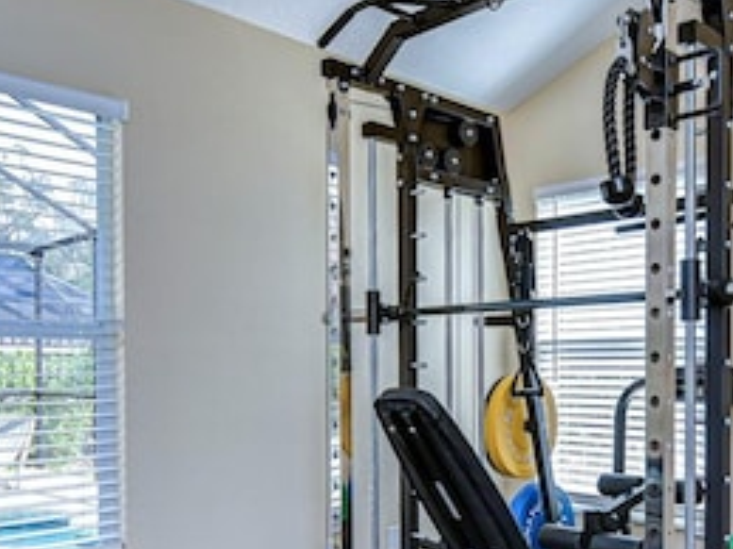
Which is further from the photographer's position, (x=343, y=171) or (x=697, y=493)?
(x=343, y=171)

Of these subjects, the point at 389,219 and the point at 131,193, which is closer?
the point at 131,193

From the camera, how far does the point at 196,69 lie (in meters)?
3.30

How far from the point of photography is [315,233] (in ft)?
11.8

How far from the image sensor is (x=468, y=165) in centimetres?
324

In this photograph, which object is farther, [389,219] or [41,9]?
[389,219]

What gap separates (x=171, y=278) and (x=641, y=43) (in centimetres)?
189

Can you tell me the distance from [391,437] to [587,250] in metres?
2.16

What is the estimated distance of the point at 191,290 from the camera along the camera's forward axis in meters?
3.20

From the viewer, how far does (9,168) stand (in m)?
2.89

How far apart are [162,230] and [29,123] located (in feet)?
1.78

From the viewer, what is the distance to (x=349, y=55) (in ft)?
11.9

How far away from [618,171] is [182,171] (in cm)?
170

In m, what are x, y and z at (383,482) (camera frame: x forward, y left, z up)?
(3.66, -0.09, -0.94)

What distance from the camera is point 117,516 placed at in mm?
2980

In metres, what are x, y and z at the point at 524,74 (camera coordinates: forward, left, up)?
(4.05, -0.79, 0.96)

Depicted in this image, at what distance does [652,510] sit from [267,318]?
1918 millimetres

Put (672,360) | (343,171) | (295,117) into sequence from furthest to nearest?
(295,117), (343,171), (672,360)

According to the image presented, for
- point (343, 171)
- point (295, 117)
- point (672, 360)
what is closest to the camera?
point (672, 360)

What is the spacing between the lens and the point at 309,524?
3452 millimetres

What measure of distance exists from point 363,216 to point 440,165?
2.77 ft

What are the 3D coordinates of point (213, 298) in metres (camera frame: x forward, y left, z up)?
(3.26, 0.57, -0.10)

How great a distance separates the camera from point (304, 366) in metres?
3.50
